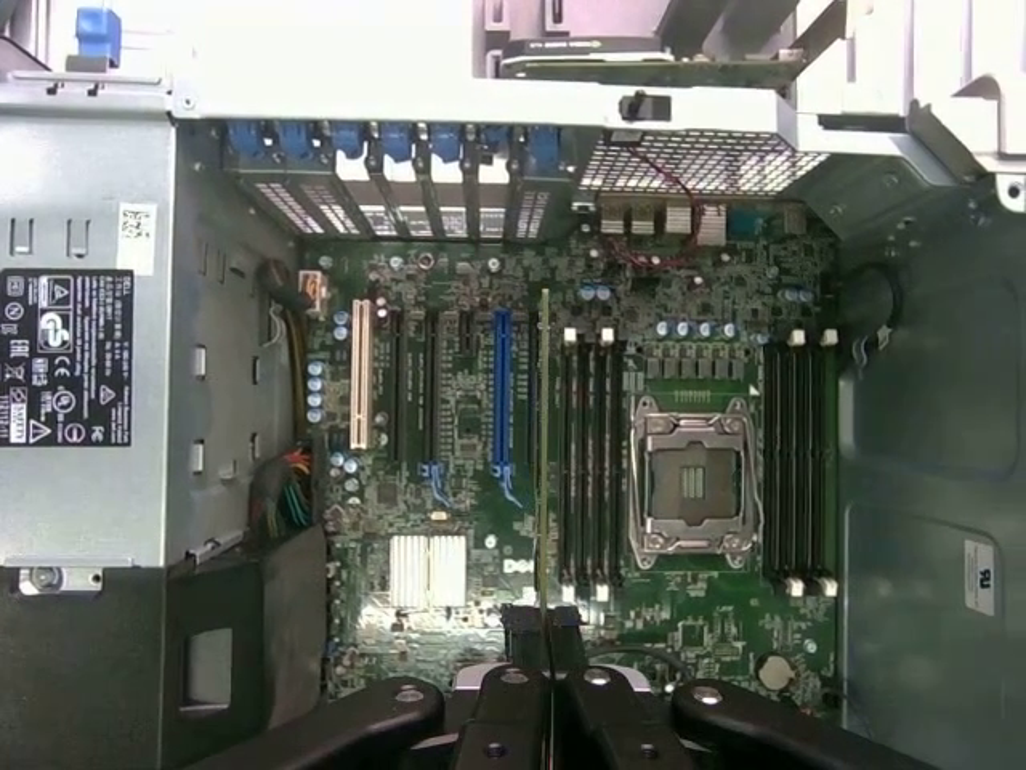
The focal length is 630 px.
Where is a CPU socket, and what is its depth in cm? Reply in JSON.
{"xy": [693, 477], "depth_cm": 37.8}
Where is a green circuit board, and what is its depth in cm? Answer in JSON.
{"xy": [428, 517], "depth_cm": 37.3}
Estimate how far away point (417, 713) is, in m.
0.088
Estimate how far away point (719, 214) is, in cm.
35.6
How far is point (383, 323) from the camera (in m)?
0.373
